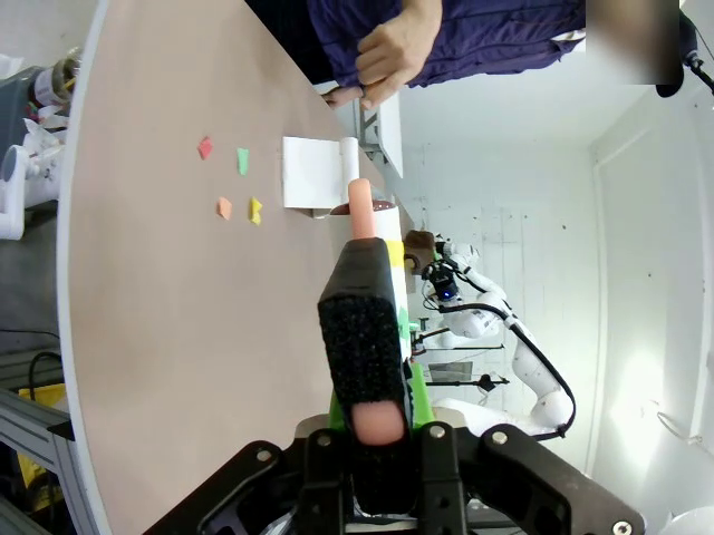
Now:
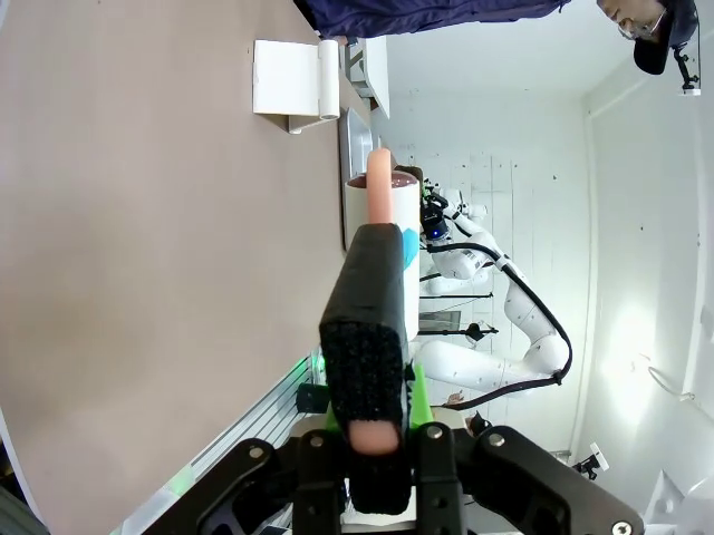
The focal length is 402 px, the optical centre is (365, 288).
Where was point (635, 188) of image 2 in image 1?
[642, 236]
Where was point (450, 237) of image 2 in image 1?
[460, 298]
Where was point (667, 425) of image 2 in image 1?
[676, 467]
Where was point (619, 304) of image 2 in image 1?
[628, 351]
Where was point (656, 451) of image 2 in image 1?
[665, 494]
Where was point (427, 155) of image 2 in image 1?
[439, 208]
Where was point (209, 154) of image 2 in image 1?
[248, 252]
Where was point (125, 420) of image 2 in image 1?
[185, 482]
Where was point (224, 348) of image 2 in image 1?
[260, 417]
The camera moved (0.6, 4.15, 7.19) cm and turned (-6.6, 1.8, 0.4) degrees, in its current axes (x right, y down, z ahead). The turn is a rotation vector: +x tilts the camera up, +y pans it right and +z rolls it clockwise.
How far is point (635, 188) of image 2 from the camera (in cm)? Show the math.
Match in image 1: (642, 236)
Lens distortion: too large to triangulate
Depth by eye ≈ 255.0 cm
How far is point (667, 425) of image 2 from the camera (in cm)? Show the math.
Match in image 1: (676, 467)
Lens distortion: too large to triangulate
Depth by eye ≈ 205.6 cm
